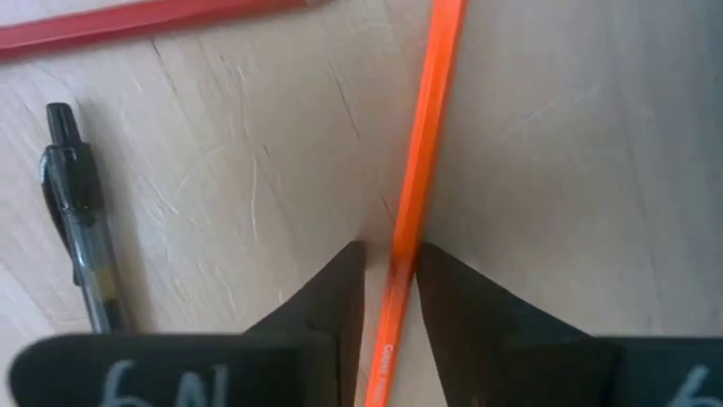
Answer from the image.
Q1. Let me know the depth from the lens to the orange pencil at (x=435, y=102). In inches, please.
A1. approx. 3.5 inches

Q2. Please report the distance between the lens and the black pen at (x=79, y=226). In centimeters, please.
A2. approx. 10.1 centimeters

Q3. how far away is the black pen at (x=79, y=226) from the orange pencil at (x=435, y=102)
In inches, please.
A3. approx. 4.0 inches

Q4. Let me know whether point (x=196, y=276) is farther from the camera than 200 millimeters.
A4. no

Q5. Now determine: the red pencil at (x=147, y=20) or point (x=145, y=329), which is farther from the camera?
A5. point (x=145, y=329)

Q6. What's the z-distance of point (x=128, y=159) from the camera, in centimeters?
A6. approx. 10.1 centimeters

